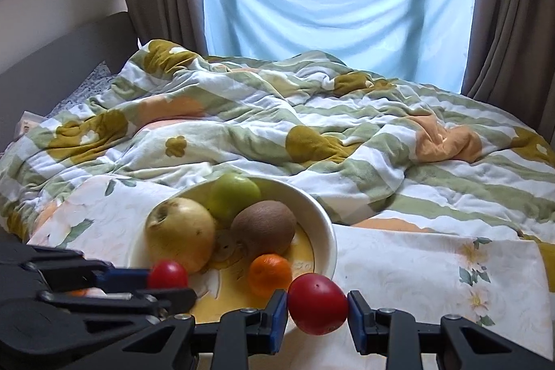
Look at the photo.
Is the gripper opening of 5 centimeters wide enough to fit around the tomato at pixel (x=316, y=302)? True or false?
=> true
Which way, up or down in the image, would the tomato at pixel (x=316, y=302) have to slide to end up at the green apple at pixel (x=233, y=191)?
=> up
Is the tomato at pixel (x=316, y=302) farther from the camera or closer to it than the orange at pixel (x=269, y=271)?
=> closer
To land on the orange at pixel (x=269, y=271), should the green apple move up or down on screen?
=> down
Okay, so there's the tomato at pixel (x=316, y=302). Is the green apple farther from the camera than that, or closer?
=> farther
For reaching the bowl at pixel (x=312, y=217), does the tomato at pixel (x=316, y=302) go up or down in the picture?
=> up
